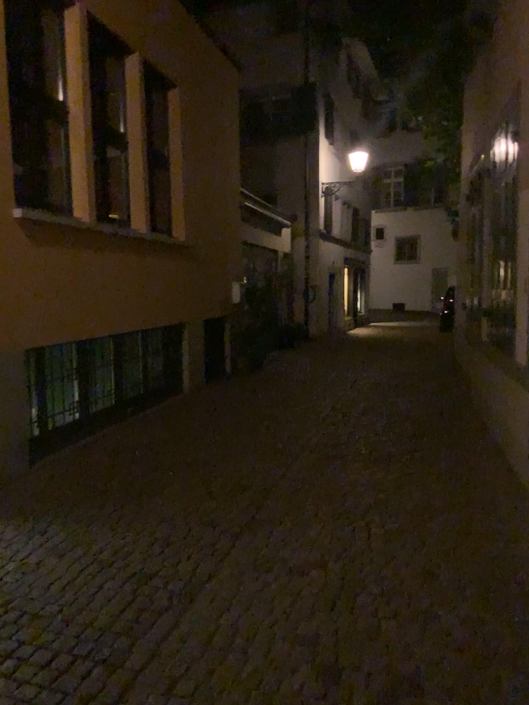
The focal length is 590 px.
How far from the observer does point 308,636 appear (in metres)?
2.58

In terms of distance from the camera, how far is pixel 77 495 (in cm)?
422

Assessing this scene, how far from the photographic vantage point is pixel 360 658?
242 cm

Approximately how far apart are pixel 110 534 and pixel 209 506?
29.1 inches

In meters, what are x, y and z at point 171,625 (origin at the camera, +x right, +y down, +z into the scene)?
(-0.43, 1.29, 2.69)

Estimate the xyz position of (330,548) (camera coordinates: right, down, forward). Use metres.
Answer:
(0.39, 1.19, 3.41)

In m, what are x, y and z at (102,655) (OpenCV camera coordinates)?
(-0.68, 1.31, 2.47)

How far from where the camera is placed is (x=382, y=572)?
3.10 metres

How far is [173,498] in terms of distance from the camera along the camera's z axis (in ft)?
13.8

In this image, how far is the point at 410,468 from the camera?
477 cm

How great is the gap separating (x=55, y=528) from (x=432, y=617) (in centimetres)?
232

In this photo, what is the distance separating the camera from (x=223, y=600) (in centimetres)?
289

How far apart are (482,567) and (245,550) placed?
1304 mm

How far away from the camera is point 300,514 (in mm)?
3912

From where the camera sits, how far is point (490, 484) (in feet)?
14.1
